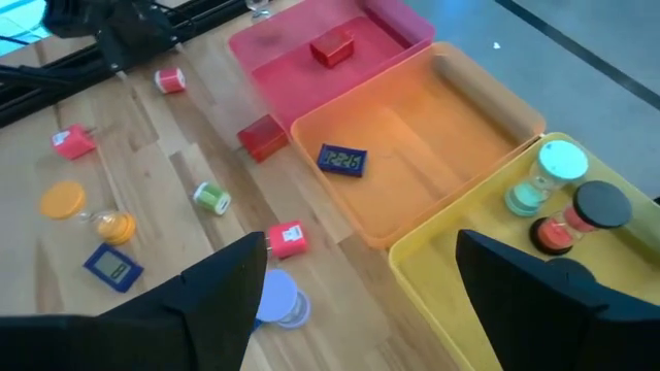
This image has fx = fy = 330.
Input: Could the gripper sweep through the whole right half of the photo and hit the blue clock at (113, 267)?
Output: no
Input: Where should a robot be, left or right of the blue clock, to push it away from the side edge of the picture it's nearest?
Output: left
